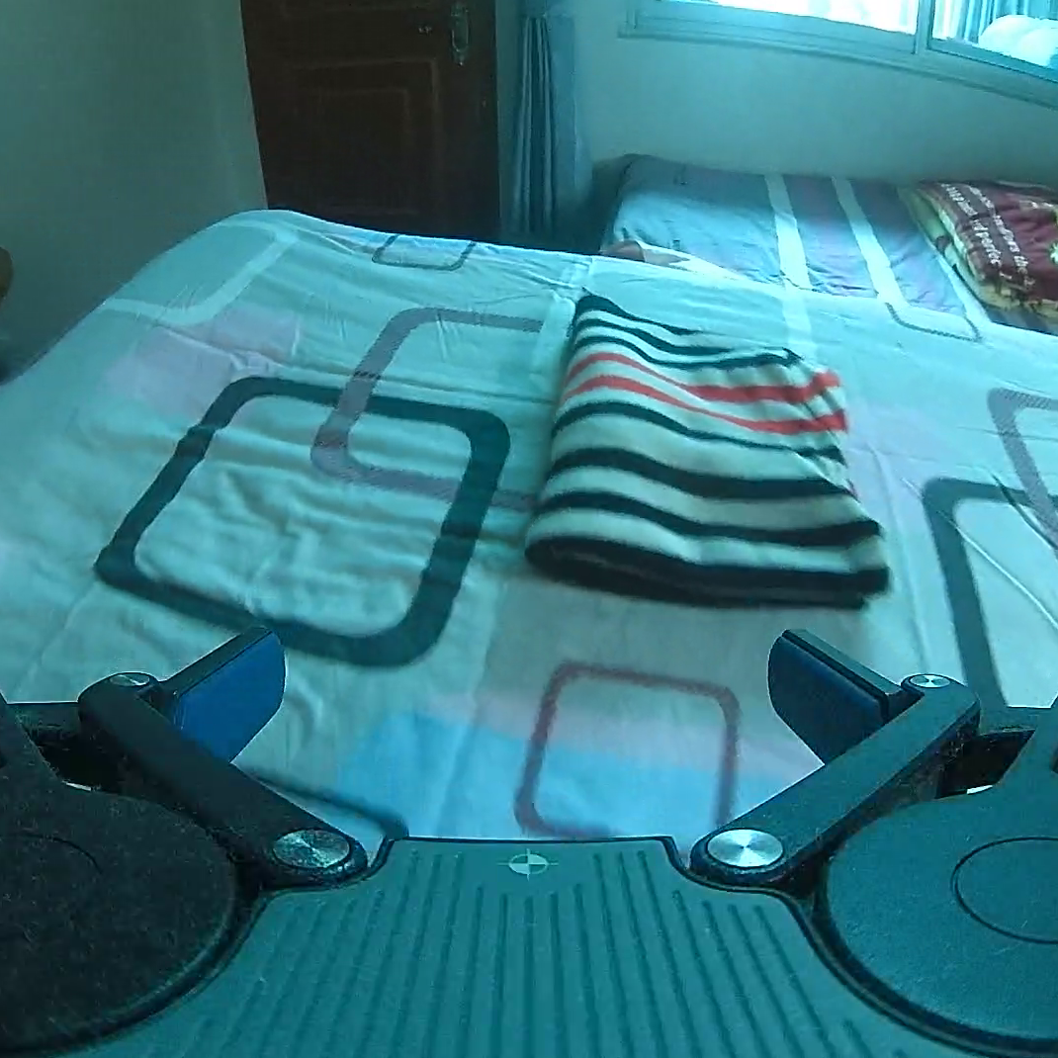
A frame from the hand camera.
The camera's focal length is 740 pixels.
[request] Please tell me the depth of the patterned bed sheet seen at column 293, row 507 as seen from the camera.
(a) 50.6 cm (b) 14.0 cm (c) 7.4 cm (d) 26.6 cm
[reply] (a) 50.6 cm
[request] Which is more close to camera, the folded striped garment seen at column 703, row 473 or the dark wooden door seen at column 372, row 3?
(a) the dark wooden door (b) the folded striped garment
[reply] (b) the folded striped garment
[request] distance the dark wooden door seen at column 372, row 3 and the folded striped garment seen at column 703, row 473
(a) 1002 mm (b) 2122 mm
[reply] (b) 2122 mm
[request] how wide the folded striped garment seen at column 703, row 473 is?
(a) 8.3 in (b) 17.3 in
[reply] (a) 8.3 in
